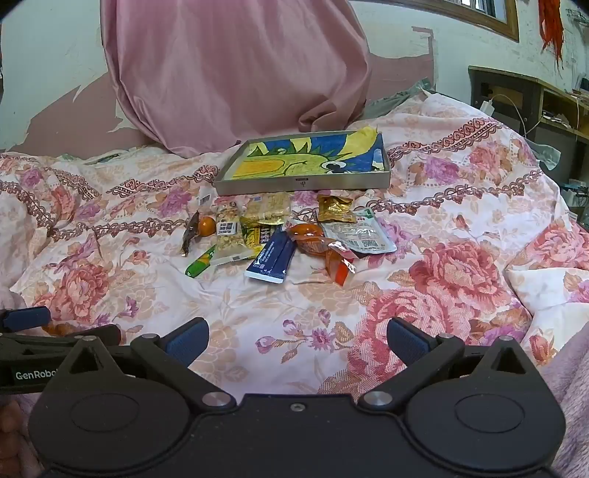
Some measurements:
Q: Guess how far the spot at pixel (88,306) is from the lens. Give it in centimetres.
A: 31.6 centimetres
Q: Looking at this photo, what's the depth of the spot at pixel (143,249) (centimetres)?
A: 40.3 centimetres
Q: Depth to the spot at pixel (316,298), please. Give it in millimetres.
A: 328 millimetres
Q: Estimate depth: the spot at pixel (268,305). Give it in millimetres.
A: 318 millimetres
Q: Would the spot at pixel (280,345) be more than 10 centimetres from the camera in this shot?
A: yes
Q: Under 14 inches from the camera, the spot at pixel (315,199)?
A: no
